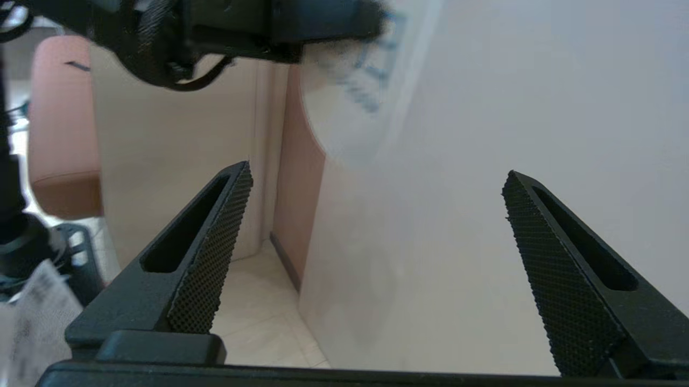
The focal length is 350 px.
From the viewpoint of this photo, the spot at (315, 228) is 0.925 m away.
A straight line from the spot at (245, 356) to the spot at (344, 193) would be 0.569 m long.
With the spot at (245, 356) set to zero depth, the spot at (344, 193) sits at -0.199 m.
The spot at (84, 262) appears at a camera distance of 0.577 m.
